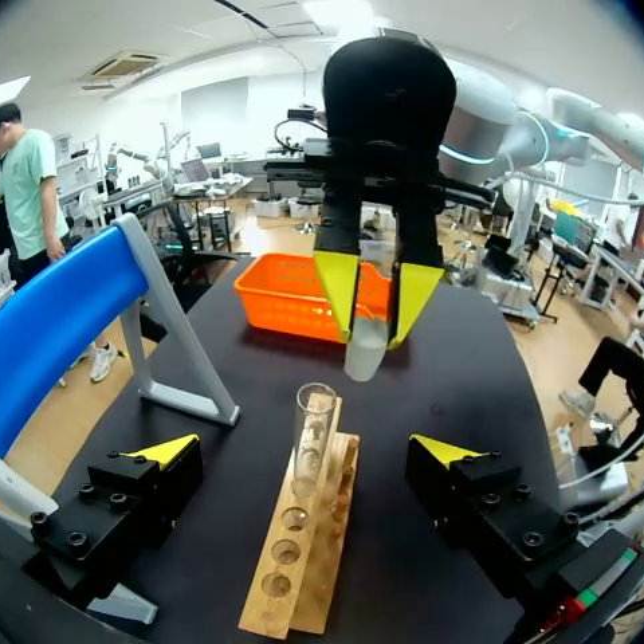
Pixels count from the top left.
| true length of the stopper at (362, 350) | 0.03 meters |
